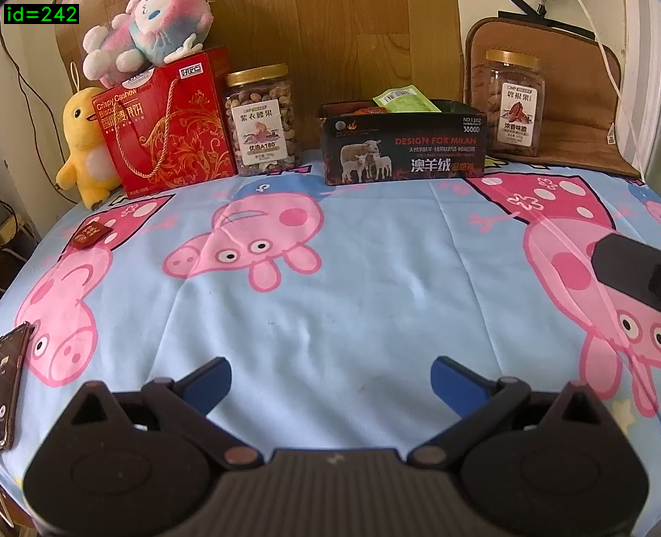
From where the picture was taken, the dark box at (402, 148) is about 33.2 centimeters away.
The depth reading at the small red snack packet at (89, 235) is 35.1 centimeters.
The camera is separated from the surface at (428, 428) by 14.6 centimeters.
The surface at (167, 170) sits 41.8 centimeters from the camera.
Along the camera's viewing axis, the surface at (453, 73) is 43.5 centimeters out.
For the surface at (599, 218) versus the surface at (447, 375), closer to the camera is the surface at (447, 375).
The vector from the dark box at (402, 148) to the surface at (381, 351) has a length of 24.1 centimeters.
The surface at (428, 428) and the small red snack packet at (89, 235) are 45.9 centimeters apart.
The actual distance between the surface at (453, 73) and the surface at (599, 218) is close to 33.4 centimeters.
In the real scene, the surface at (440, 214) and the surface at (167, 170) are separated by 38.5 centimeters, point to point.
